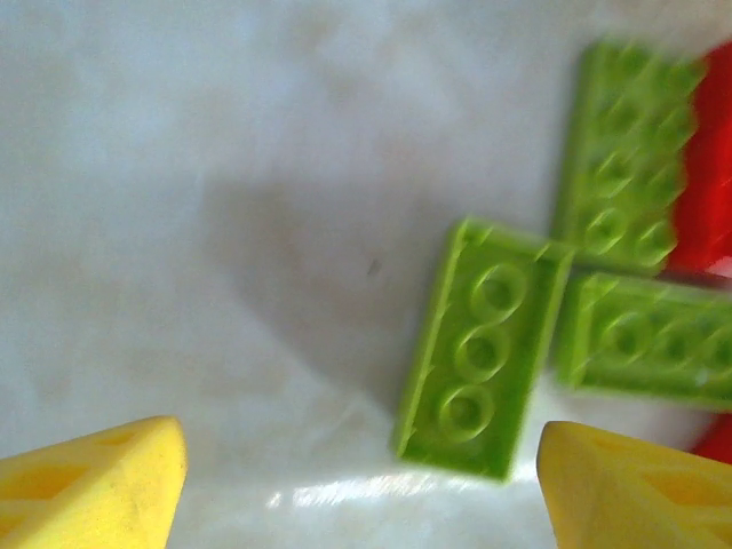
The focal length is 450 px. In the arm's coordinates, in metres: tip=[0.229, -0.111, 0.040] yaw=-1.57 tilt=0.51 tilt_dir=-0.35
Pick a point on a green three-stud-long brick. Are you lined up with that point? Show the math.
Green three-stud-long brick: pixel (487, 342)
Going straight down, the gripper lands at: (340, 405)
Gap right in the picture: about 0.037 m
Gap up in the picture: about 0.018 m
Picture right, in the arm's axes = (cos(yaw), sin(yaw)) = (cos(-1.57), sin(-1.57)) = (0.001, -1.000)
Picture up, in the arm's axes = (-sin(yaw), cos(yaw)) = (1.000, 0.001)
Move = gap right * picture right + gap up * picture up = 0.037 * (0.001, -1.000) + 0.018 * (1.000, 0.001) = (0.018, -0.037) m
New position = tip + move = (0.229, -0.111) + (0.018, -0.037) = (0.247, -0.148) m
Distance to move = sqrt(0.018^2 + (-0.037)^2) = 0.041 m
Lined up (within 0.02 m)? 0.041 >= 0.02, so no
